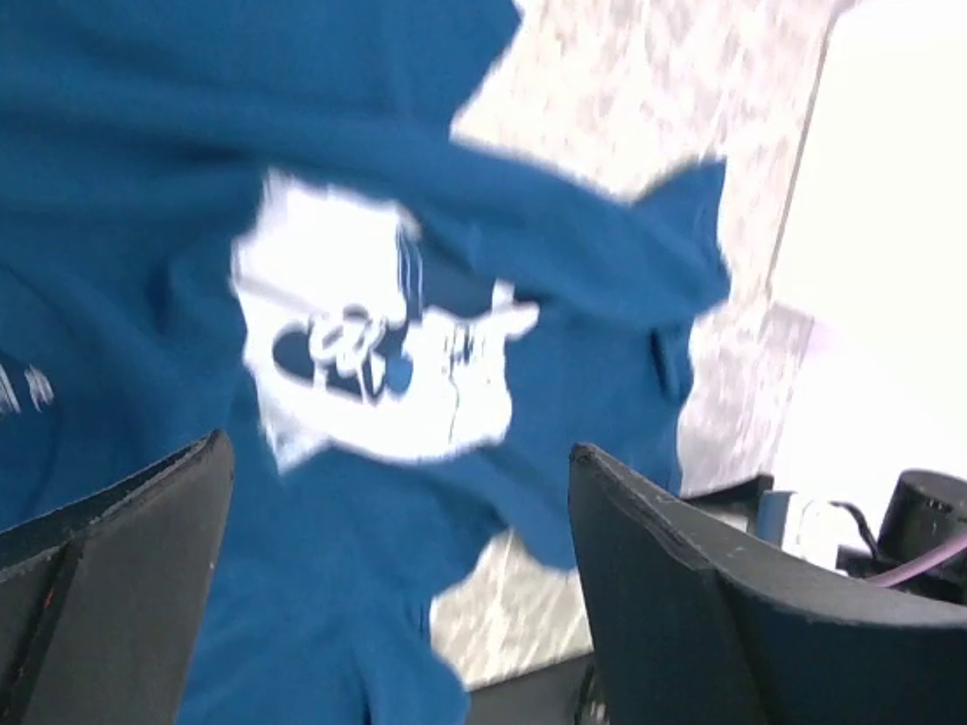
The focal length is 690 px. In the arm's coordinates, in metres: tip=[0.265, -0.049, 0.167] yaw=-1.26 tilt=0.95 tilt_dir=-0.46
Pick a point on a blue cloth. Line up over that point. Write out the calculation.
Blue cloth: pixel (86, 114)
Spot straight below the gripper: (125, 342)
Error right in the picture ≈ -0.007 m
Error up in the picture ≈ 0.080 m
Picture right, in the arm's axes = (cos(yaw), sin(yaw)) = (cos(-1.26), sin(-1.26)) = (0.306, -0.952)
Picture up, in the arm's axes = (-sin(yaw), cos(yaw)) = (0.952, 0.306)
Move = error right * picture right + error up * picture up = -0.007 * (0.306, -0.952) + 0.080 * (0.952, 0.306) = (0.074, 0.031) m
Target = tip + move = (0.265, -0.049) + (0.074, 0.031) = (0.339, -0.018) m
Length of the move = sqrt(0.074^2 + 0.031^2) = 0.080 m
Lined up before moving (within 0.02 m)? 0.080 >= 0.02, so no
